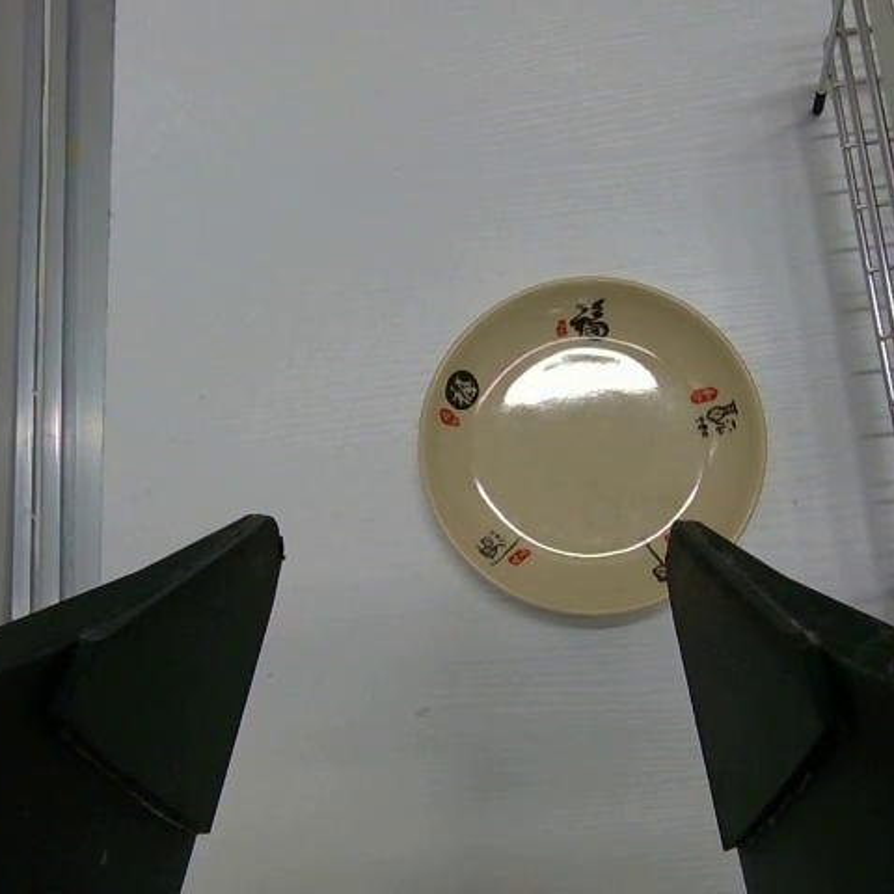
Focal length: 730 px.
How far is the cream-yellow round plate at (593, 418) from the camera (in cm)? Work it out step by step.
True span ~ 15.1 cm
Edge pixels: (460, 550), (721, 333)
Span in the image = sqrt((721 - 460)**2 + (550 - 333)**2) = 339 px
Distance = focal length * true span / span in the image = 730 * 15.1 / 339 = 32.5 cm
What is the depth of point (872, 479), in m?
0.321
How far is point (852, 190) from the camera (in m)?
0.340
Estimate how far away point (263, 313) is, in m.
0.366
